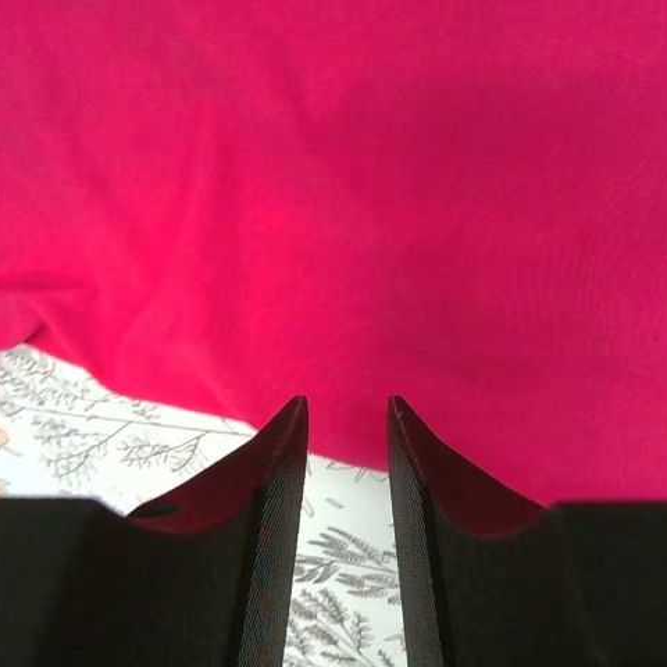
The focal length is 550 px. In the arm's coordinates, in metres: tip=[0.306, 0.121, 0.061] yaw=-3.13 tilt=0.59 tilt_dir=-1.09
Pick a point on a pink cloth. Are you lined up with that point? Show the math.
Pink cloth: at (506, 214)
Where the gripper would land: (387, 349)
Gap right in the picture ≈ 0.036 m
Gap up in the picture ≈ 0.048 m
Picture right, in the arm's axes = (cos(yaw), sin(yaw)) = (cos(-3.13), sin(-3.13)) = (-1.000, -0.012)
Picture up, in the arm's axes = (-sin(yaw), cos(yaw)) = (0.012, -1.000)
Move = gap right × picture right + gap up × picture up = 0.036 × (-1.000, -0.012) + 0.048 × (0.012, -1.000) = (-0.035, -0.048) m
Target = tip + move = (0.306, 0.121) + (-0.035, -0.048) = (0.271, 0.073) m
Length of the move = √((-0.035)² + (-0.048)²) = 0.059 m
Lined up (within 0.02 m)? 0.059 ≥ 0.02, so no
